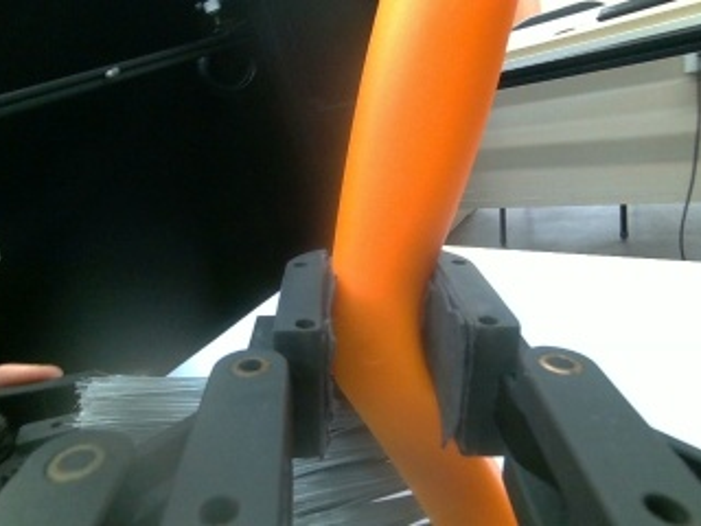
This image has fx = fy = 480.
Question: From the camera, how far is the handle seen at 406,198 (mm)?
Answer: 82

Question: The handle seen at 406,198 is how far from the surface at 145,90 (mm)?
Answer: 1317

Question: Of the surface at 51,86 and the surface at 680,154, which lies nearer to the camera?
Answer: surface at 51,86

